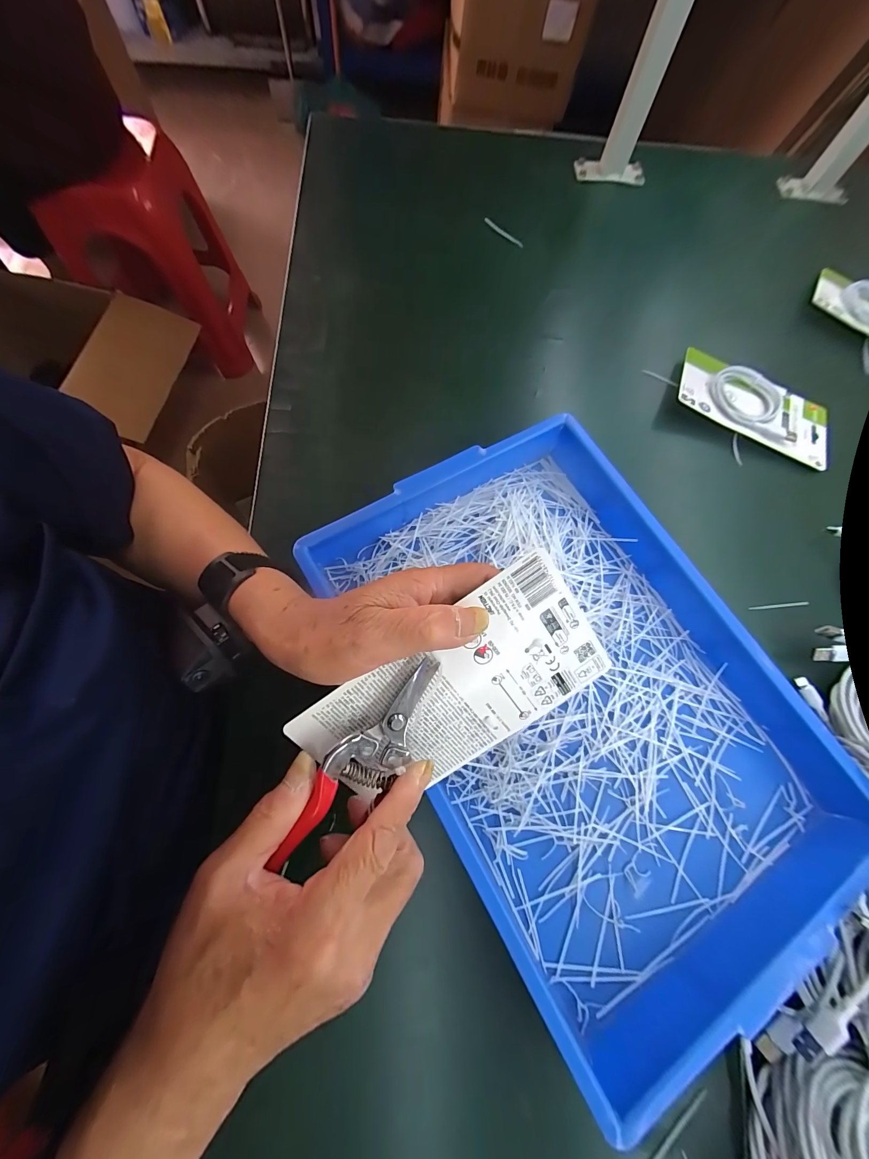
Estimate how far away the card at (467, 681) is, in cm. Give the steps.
Opposite edges: (330, 777), (575, 600)
Real size ≈ 18.1 cm
Apparent size = √((575 − 330)² + (777 − 600)²) = 302 px
Focal length ≈ 370 px
Depth = focal length × real size / apparent size = 370 × 18.1 / 302 = 22.2 cm
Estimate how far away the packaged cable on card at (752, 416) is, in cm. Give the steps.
Opposite edges: (681, 372), (827, 441)
Real size ≈ 17.3 cm
Apparent size = √((827 − 681)² + (441 − 372)²) = 161 px
Depth = focal length × real size / apparent size = 370 × 17.3 / 161 = 39.8 cm
